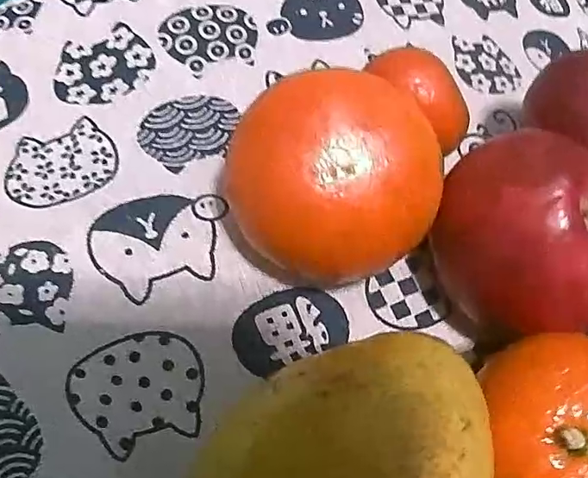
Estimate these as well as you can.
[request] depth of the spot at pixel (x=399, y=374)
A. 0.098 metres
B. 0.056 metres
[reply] A. 0.098 metres
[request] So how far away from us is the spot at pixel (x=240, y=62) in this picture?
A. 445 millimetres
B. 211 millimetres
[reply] B. 211 millimetres
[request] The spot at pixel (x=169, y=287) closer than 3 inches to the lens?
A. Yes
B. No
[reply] B. No
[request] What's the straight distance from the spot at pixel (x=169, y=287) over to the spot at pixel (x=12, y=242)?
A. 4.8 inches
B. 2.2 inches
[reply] B. 2.2 inches
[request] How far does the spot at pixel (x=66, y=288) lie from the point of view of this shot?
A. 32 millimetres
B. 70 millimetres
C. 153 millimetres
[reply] C. 153 millimetres
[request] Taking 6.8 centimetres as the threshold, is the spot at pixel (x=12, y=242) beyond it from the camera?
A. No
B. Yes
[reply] B. Yes
